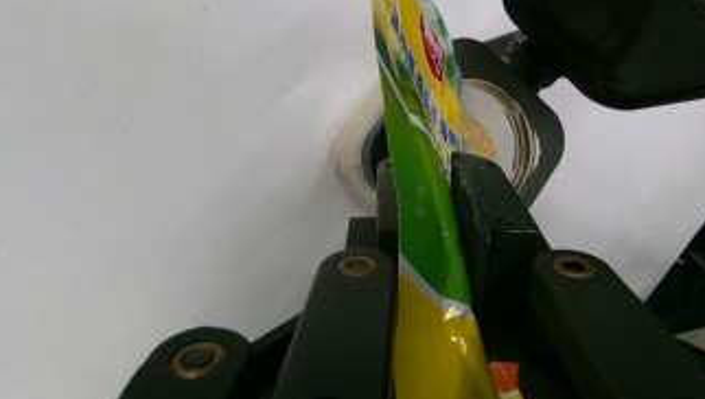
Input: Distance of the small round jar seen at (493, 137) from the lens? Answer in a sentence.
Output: From the viewpoint of this photo, the small round jar seen at (493, 137) is 20.2 cm away.
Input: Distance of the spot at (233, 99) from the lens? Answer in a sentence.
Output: From the viewpoint of this photo, the spot at (233, 99) is 24.6 cm away.
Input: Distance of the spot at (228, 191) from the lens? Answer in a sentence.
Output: From the viewpoint of this photo, the spot at (228, 191) is 25.0 cm away.
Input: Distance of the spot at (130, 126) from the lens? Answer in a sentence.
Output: From the viewpoint of this photo, the spot at (130, 126) is 23.6 cm away.
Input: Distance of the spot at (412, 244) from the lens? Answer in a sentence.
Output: From the viewpoint of this photo, the spot at (412, 244) is 8.7 cm away.
